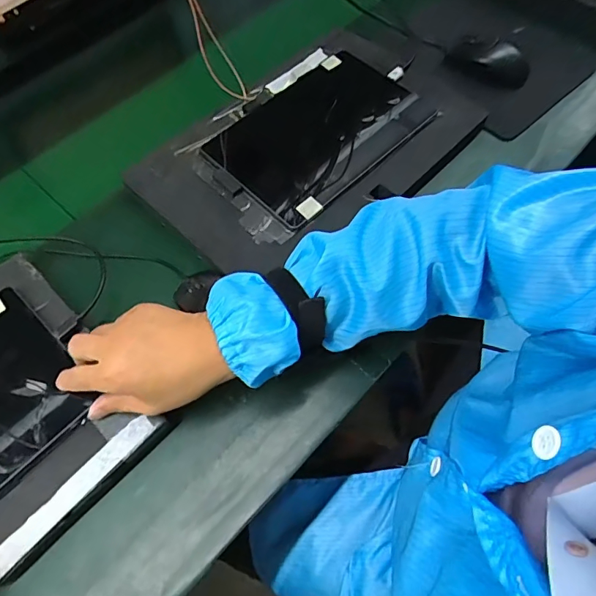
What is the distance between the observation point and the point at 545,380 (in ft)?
1.181

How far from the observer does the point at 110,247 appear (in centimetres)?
52.2

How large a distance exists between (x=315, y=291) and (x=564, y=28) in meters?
0.686

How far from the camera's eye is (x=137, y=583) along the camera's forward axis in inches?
15.18

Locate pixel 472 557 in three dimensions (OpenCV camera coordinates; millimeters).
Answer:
(124, 185, 328)

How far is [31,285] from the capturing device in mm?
485

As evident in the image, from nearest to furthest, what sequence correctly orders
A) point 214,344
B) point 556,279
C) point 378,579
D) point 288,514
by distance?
point 556,279
point 214,344
point 378,579
point 288,514

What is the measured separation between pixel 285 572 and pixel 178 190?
487 millimetres

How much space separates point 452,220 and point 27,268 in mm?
434

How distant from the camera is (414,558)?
1.231ft

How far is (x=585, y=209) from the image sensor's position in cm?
30.9

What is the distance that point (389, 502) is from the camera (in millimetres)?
550

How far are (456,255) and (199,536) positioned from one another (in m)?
0.325

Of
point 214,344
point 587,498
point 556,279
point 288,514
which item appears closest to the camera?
point 587,498

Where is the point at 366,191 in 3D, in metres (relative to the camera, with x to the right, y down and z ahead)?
(0.078, -0.121, 0.524)

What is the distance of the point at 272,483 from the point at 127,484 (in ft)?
0.428

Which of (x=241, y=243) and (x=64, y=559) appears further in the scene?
(x=241, y=243)

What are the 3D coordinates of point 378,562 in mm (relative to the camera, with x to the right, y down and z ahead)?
(89, 295, 512)

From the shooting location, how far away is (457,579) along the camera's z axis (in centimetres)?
31.5

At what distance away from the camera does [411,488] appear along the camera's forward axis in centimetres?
45.9

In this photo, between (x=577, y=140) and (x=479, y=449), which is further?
(x=577, y=140)

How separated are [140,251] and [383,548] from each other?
43.7 centimetres
